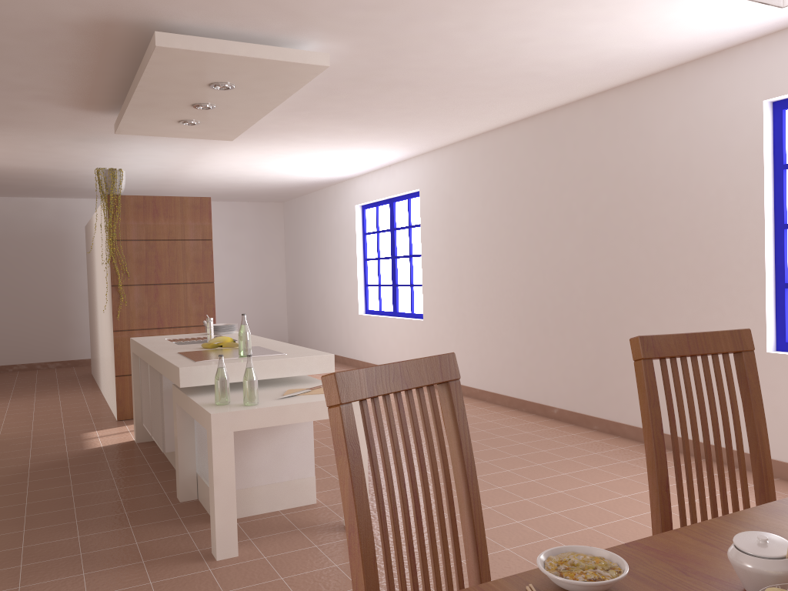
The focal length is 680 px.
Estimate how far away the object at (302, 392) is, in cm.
339.5
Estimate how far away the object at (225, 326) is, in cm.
540.9
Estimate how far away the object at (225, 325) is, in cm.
540.9
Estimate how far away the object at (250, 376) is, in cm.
313.8
